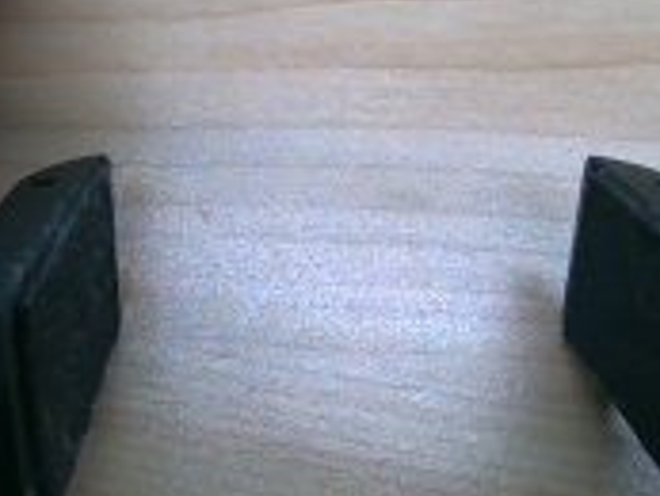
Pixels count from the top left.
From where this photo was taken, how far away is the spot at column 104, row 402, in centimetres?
11.3 centimetres
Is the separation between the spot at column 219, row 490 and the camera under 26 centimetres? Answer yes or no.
yes
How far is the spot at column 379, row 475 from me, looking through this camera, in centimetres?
11.2 centimetres
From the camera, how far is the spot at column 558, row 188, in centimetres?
13.0 centimetres
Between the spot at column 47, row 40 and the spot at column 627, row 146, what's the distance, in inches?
3.8 inches
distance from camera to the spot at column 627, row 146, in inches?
5.3 inches
